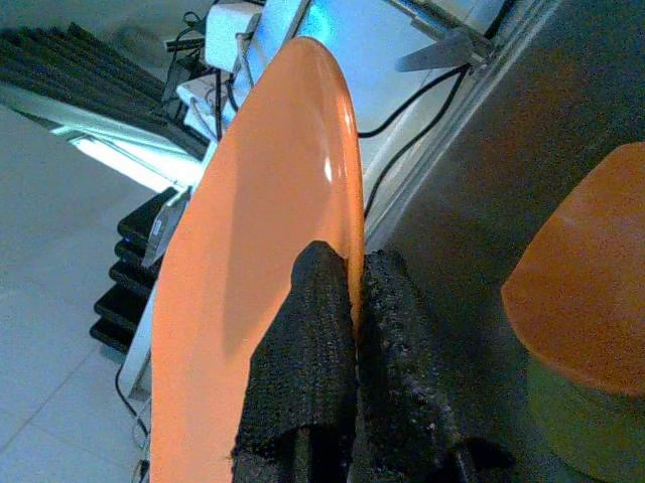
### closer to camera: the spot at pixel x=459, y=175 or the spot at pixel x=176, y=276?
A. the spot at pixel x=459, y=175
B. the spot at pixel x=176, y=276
B.

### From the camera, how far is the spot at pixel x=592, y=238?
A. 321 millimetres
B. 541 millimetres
A.

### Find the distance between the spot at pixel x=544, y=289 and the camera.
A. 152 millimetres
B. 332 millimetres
B.

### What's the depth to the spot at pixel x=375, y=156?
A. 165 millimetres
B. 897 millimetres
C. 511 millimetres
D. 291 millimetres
C.

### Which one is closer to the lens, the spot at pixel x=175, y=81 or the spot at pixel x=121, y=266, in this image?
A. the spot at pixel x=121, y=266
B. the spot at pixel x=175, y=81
B.

